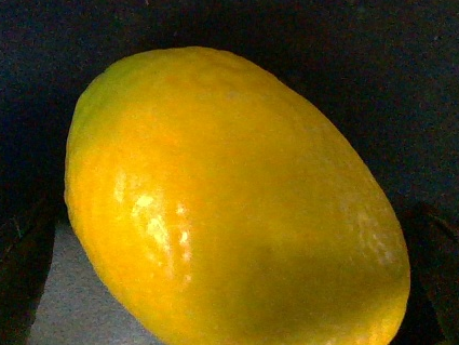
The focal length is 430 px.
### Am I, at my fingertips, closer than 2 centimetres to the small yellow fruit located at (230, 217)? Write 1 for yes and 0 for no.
0

